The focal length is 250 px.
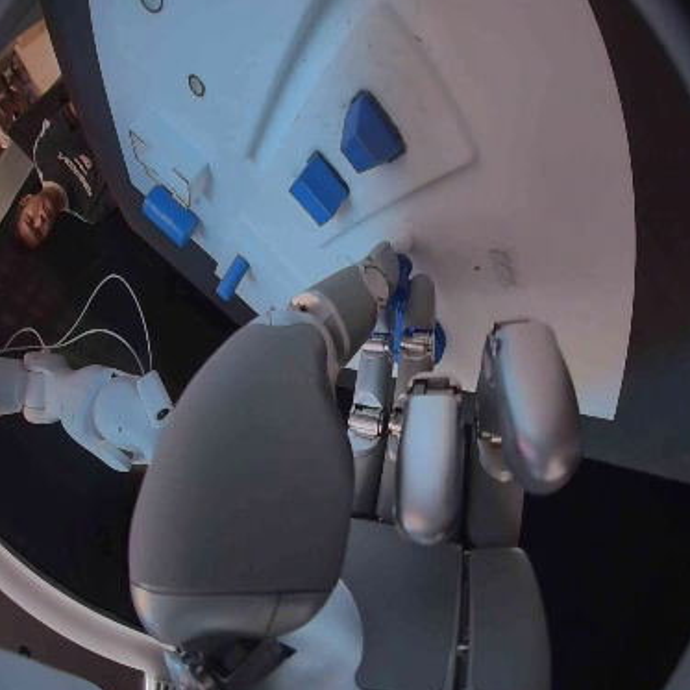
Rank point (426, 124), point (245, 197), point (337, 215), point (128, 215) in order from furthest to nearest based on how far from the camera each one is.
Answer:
point (128, 215)
point (245, 197)
point (337, 215)
point (426, 124)

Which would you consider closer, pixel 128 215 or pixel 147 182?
pixel 147 182

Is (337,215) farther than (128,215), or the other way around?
(128,215)

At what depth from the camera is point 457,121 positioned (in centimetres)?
6.9

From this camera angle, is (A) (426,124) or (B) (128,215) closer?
(A) (426,124)

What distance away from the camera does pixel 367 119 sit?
72mm

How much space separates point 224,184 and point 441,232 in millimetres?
157

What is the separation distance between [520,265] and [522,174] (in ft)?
0.12

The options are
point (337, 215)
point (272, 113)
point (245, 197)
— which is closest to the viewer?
point (272, 113)

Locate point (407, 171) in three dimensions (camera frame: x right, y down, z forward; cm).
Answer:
(2.5, -5.5, 8.9)

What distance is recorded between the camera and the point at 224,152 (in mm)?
136

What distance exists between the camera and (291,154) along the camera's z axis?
10.9 centimetres

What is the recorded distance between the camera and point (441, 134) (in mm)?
72

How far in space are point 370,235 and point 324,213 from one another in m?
0.04

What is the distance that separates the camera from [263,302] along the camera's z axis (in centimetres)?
30.7

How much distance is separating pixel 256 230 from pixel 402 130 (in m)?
0.15

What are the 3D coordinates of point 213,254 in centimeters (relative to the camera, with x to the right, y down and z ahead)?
(-17.2, -9.9, 29.7)

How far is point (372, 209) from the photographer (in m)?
0.11

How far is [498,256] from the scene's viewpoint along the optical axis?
4.00 inches

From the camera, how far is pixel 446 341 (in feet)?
0.57

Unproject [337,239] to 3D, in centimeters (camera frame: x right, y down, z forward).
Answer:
(-0.4, -5.4, 15.5)

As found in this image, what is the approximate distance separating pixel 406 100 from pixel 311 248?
0.380 feet

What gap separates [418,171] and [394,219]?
0.03 m
